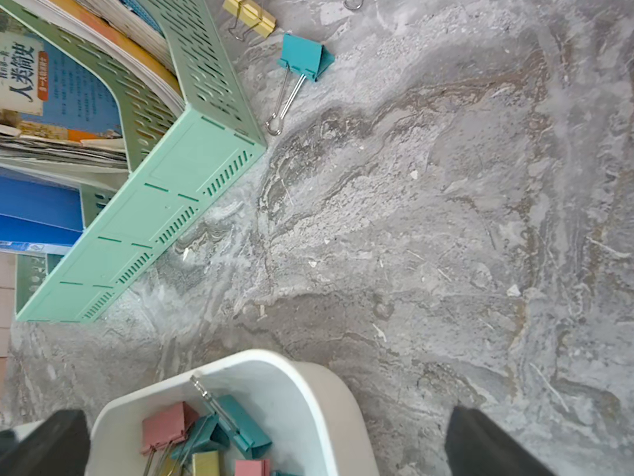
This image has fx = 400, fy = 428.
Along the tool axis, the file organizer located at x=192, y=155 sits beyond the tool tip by 25.2 cm.
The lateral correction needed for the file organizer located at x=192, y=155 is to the left.
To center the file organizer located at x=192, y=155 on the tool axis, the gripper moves 6.8 cm to the left and 2.7 cm down.
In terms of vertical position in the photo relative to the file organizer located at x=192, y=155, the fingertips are further down.
